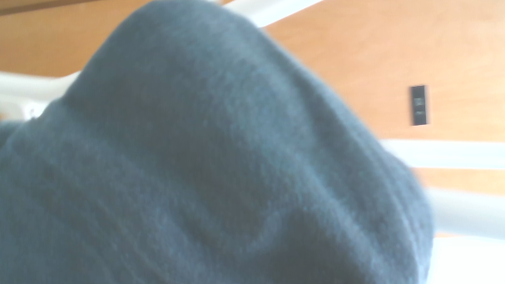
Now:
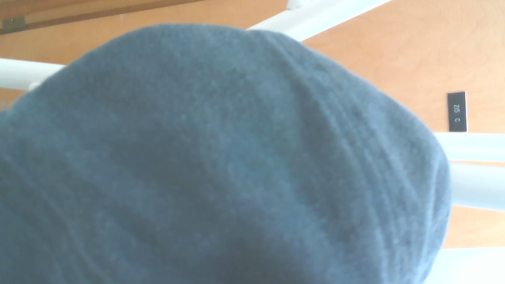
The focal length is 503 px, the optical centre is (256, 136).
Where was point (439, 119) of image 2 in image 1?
[403, 112]
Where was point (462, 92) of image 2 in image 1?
[424, 86]
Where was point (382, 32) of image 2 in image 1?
[345, 26]
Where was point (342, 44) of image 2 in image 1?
[306, 37]
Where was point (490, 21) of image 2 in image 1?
[450, 15]
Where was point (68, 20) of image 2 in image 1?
[27, 9]
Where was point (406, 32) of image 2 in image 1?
[368, 25]
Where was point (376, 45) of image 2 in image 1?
[339, 38]
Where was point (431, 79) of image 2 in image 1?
[393, 72]
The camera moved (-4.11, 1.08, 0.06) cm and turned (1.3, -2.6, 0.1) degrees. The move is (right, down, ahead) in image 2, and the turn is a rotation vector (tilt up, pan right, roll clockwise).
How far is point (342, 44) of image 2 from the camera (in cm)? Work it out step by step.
In image 1: (306, 37)
Lens distortion: small
Without the rotation = (306, 37) rotated by (-1.3, 2.6, -0.1) degrees = (329, 48)
Parallax in x = 329 - 342 = -13 px
Pixels from centre = 329 - 256 = 73 px
Depth = (focal length * move right - pixels from centre * move ahead) / parallax = (503 * (-4.11) - 73 * 0.06) / (-13) = (-2067.33 - 4.38) / (-13) = -2071.71 / (-13) = 159.4 cm
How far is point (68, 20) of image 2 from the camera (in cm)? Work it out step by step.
In image 1: (27, 9)
Lens distortion: small
Without the rotation = (27, 9) rotated by (-1.3, 2.6, -0.1) degrees = (55, 24)
Parallax in x = 55 - 68 = -13 px
Pixels from centre = 55 - 256 = -201 px
Depth = (focal length * move right - pixels from centre * move ahead) / parallax = (503 * (-4.11) - (-201) * 0.06) / (-13) = (-2067.33 - (-12.06)) / (-13) = -2055.27 / (-13) = 158.1 cm
